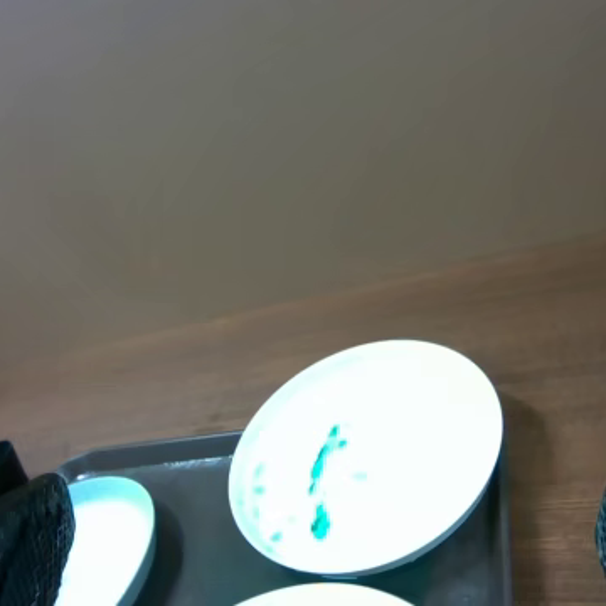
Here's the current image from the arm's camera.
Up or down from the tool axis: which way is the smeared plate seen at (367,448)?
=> Down
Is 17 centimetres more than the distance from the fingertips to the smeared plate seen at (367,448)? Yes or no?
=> No
